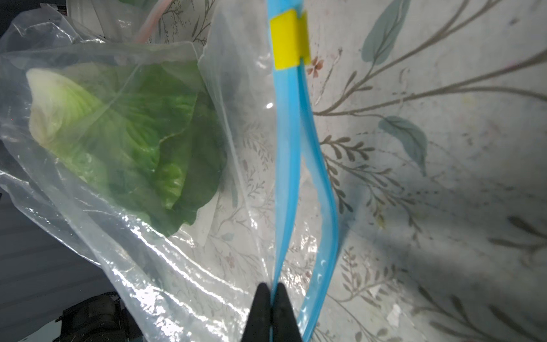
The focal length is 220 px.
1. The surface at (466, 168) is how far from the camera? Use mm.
Estimated at 76 millimeters.
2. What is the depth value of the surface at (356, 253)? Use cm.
Looks like 11.1 centimeters.
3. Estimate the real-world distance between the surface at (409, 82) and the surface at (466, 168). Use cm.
Roughly 3.7 centimeters in a straight line.
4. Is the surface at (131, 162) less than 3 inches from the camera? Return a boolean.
false
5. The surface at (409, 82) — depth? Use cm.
That's 8.8 centimeters.
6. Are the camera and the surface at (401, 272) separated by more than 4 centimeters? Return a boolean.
true
